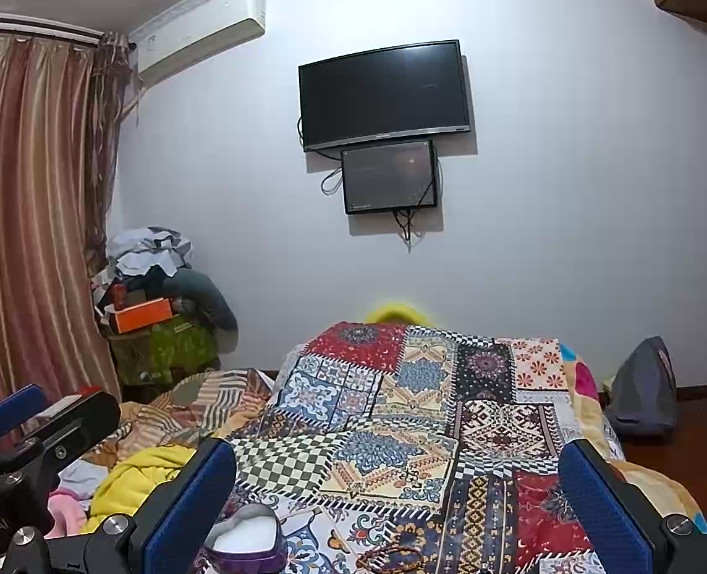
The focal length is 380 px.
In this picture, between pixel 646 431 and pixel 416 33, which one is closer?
pixel 646 431

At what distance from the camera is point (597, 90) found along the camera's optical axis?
1246 mm

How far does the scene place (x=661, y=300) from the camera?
1.307 meters

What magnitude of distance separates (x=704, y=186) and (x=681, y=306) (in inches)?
23.04

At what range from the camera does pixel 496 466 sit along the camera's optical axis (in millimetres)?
453

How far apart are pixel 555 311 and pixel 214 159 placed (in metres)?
1.808

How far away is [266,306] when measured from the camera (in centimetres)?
188.6

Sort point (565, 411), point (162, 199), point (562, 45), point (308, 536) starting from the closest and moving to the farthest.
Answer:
point (308, 536) < point (565, 411) < point (562, 45) < point (162, 199)

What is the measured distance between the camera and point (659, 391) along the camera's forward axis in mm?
1119

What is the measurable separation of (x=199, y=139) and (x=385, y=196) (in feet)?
3.594

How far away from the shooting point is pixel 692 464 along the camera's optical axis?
902 mm

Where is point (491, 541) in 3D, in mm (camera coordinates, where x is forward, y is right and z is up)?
(336, 149, -282)

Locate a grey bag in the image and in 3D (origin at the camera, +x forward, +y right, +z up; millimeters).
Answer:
(644, 388), at (1160, 1162, -376)

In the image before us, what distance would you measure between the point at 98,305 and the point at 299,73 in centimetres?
150.3

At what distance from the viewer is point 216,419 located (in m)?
1.081

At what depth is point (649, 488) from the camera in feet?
1.034

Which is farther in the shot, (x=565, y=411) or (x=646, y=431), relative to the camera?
(x=646, y=431)

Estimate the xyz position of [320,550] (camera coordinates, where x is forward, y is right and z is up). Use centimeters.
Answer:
(35.8, -4.5, -29.5)
